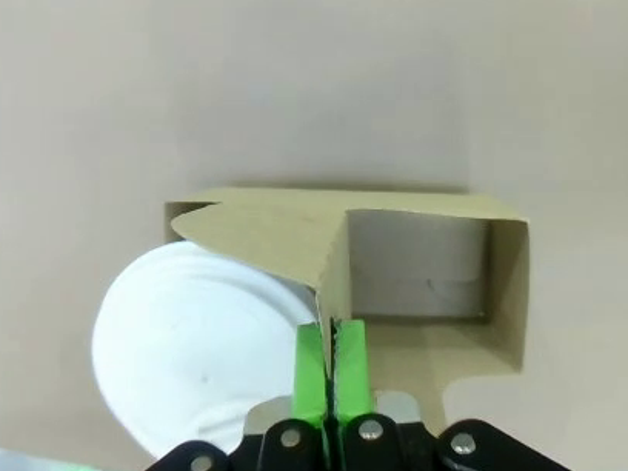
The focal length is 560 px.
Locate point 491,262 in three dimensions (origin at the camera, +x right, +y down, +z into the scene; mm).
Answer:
(128, 20, 389)

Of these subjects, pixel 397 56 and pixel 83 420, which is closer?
pixel 397 56

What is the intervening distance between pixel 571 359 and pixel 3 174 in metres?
0.477

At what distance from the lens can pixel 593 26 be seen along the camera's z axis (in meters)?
0.359

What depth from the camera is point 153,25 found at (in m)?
0.374

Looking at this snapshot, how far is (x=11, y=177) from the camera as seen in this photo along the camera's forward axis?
40.0 centimetres

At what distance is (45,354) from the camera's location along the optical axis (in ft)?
1.394

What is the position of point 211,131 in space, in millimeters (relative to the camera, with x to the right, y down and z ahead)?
(-73, -73, 387)

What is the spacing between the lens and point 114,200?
1.309ft

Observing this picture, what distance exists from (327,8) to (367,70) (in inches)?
2.05

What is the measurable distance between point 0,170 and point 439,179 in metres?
0.341

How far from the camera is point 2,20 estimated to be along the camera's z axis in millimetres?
376

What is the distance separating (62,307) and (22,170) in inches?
4.48

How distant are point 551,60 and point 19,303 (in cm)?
45.9

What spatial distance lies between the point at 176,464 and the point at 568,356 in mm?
383

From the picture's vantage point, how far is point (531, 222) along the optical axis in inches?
15.25

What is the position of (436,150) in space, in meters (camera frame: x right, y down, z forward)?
(0.086, -0.060, 0.382)

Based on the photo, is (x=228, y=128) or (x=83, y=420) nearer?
(x=228, y=128)

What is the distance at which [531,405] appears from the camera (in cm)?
41.4

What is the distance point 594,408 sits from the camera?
1.357 ft
